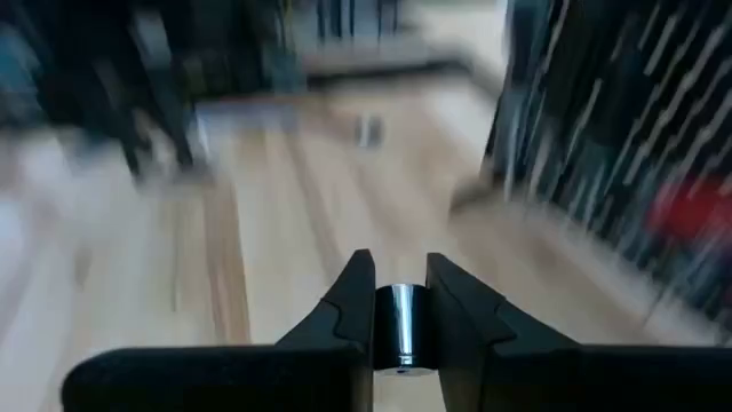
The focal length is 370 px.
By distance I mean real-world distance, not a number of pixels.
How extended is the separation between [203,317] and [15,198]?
0.27 m

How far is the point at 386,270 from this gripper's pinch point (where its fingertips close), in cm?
21.4

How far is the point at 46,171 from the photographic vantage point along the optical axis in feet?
1.35

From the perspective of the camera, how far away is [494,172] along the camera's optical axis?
16.57 inches

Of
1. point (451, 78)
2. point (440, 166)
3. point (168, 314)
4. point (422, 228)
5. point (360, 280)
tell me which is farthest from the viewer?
point (451, 78)

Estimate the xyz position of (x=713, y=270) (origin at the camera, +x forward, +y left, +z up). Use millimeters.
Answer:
(245, -229, -42)

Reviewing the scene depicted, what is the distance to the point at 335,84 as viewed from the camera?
22.69 inches

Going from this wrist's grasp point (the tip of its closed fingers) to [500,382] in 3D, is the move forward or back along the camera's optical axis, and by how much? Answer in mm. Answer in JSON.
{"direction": "back", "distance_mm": 52}

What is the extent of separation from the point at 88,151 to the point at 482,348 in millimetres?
526

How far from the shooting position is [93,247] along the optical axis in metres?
0.33

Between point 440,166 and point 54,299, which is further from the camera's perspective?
point 440,166

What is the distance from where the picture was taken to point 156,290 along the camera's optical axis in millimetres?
301

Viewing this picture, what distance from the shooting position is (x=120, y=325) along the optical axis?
278 mm

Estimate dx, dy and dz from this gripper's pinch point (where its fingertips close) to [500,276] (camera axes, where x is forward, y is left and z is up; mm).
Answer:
(208, -100, -40)

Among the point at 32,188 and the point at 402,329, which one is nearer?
the point at 402,329

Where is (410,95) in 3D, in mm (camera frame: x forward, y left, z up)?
(552, -58, 167)

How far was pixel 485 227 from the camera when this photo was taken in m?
0.36

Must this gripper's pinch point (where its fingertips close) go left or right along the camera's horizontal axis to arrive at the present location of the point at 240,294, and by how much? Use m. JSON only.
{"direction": "left", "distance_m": 0.116}

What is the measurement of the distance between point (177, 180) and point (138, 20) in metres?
0.18

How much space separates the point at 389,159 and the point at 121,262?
0.29m

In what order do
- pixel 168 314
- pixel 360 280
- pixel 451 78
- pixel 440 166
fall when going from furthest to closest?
pixel 451 78, pixel 440 166, pixel 168 314, pixel 360 280

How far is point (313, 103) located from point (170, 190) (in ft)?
0.76

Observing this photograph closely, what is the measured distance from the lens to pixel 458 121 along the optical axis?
50.0 centimetres

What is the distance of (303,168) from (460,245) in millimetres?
194

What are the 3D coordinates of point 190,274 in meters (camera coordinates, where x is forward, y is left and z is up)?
(0.314, 0.154, -0.057)

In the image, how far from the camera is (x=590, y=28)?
233mm
